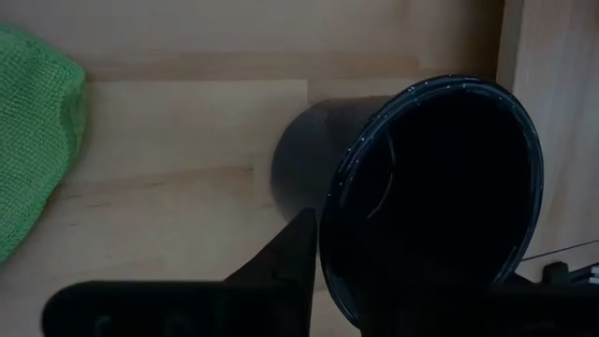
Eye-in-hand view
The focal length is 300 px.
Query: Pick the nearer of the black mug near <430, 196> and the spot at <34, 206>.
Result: The spot at <34, 206>
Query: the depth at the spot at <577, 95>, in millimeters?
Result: 202 millimeters
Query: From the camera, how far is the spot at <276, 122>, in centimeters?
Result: 17.9 centimeters
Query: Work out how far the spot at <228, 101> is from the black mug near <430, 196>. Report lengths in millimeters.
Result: 128 millimeters
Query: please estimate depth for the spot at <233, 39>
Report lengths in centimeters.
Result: 16.1 centimeters
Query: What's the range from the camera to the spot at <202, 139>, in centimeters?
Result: 16.7 centimeters
